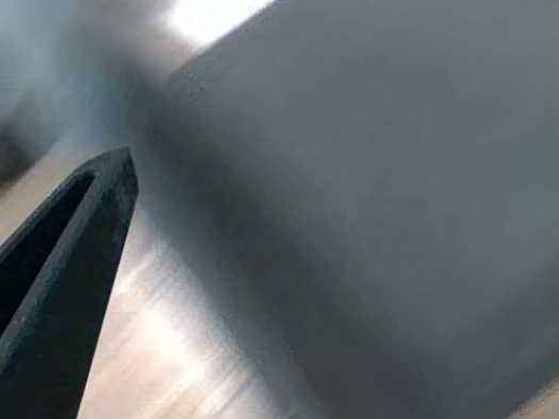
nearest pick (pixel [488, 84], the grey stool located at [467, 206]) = grey stool located at [467, 206]
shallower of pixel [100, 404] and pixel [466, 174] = pixel [466, 174]
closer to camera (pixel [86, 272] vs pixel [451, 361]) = pixel [86, 272]
